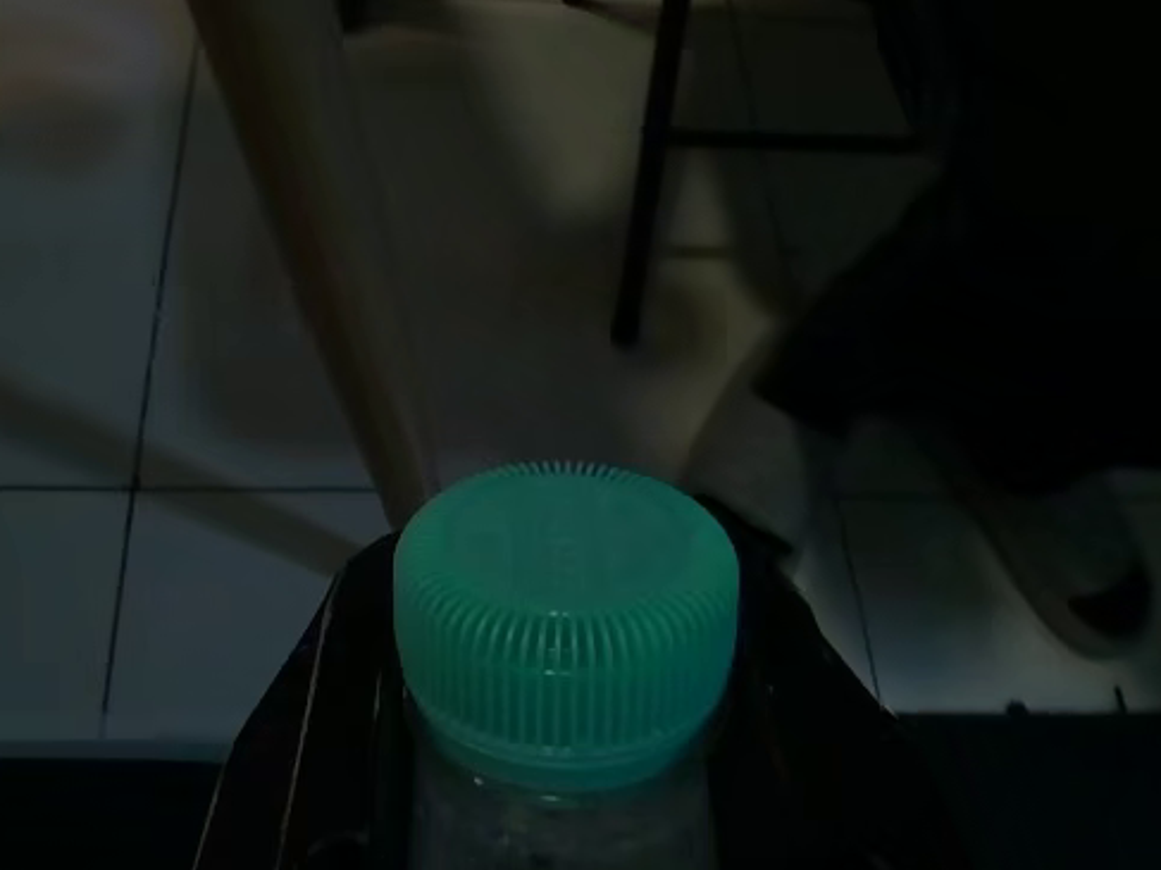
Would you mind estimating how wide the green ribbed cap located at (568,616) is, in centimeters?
2.5 cm, roughly.

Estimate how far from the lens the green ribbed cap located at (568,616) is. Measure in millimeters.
It's roughly 64 mm from the lens.

